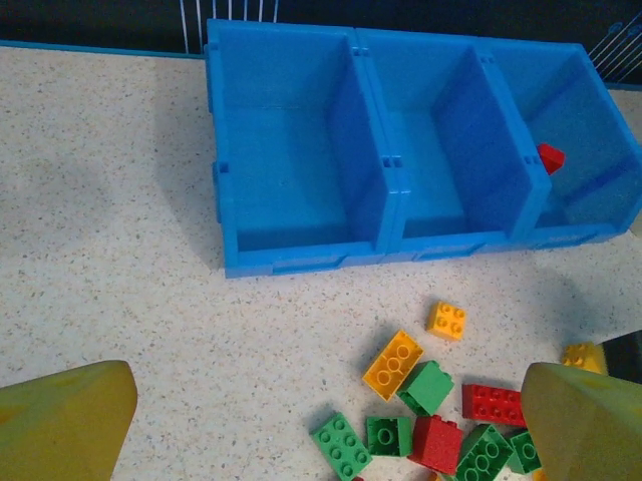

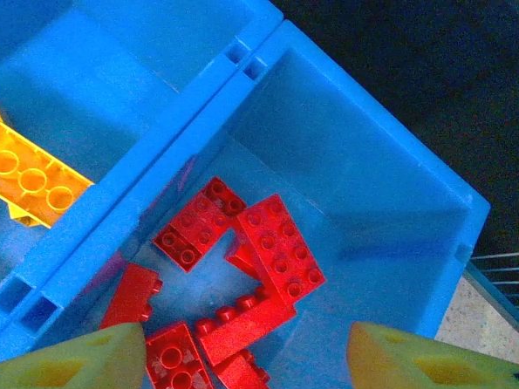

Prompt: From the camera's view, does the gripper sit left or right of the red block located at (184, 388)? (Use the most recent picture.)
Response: Right.

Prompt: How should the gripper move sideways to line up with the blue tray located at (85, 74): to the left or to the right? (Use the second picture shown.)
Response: Left.

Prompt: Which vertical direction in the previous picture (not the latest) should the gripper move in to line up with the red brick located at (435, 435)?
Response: Down.

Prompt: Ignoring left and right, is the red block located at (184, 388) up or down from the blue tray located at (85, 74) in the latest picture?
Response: Down.

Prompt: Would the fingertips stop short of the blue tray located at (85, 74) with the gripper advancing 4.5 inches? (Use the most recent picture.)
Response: Yes.

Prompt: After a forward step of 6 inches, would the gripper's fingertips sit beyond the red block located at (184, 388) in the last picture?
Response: Yes.

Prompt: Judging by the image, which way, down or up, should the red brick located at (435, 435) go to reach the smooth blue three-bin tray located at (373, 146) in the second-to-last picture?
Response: Up.

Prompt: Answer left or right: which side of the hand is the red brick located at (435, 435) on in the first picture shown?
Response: Right.

